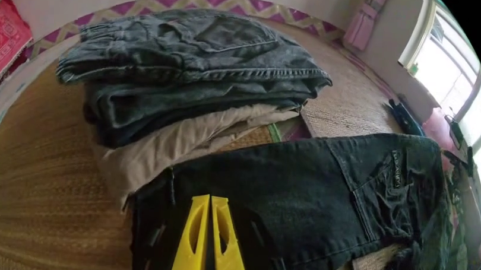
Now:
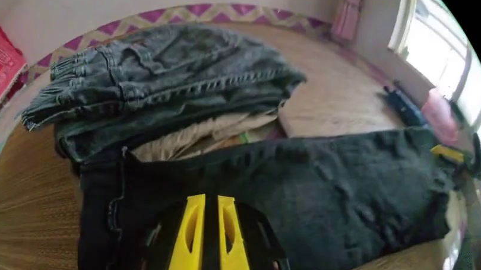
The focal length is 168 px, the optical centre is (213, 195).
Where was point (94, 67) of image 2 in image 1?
[134, 34]
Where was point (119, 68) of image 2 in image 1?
[164, 39]
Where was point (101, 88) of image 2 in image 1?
[159, 51]
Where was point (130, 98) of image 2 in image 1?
[190, 69]
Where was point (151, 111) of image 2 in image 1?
[201, 86]
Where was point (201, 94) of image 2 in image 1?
[248, 80]
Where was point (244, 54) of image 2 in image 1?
[285, 51]
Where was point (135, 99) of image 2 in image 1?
[195, 71]
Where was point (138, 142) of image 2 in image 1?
[181, 116]
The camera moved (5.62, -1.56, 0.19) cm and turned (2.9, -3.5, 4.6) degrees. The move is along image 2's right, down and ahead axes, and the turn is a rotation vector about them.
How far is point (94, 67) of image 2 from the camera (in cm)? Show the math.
Same point in image 1: (134, 34)
Lens distortion: too large to triangulate
Depth: about 16.4 cm
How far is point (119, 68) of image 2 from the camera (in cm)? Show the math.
Same point in image 1: (164, 39)
Lens distortion: too large to triangulate
Depth: about 16.4 cm
